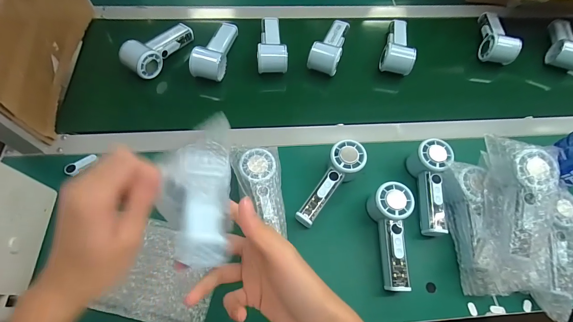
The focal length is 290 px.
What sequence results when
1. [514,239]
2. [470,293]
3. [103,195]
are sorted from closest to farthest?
[103,195] → [514,239] → [470,293]

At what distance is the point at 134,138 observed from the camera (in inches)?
20.10

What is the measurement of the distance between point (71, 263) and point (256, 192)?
9.63 inches

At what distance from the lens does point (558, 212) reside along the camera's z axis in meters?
0.43

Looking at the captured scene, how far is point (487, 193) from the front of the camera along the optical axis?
433mm

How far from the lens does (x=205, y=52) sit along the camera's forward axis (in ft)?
1.79

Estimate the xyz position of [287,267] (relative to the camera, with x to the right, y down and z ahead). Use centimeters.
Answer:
(0.1, 8.4, 22.6)

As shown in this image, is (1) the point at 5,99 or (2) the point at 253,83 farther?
(2) the point at 253,83

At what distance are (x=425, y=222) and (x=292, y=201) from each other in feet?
0.72

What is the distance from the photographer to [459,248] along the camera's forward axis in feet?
1.48

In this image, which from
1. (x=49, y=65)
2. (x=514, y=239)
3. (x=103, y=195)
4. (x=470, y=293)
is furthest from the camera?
(x=49, y=65)

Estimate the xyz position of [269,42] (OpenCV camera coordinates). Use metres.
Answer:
(-0.035, -0.248, 0.603)

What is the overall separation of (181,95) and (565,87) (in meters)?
1.01

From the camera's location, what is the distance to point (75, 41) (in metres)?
0.59

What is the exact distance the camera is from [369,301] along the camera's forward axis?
441 millimetres

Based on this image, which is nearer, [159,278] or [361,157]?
[159,278]

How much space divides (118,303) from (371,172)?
43.9 cm

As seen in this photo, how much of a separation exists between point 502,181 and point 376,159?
18.7cm

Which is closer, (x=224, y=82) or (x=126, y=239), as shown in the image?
(x=126, y=239)

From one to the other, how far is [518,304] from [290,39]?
0.62 m

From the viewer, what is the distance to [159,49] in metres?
0.58

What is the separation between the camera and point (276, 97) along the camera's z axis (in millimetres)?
640

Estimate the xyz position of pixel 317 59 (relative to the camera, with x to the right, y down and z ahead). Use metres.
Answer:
(0.062, -0.203, 0.577)
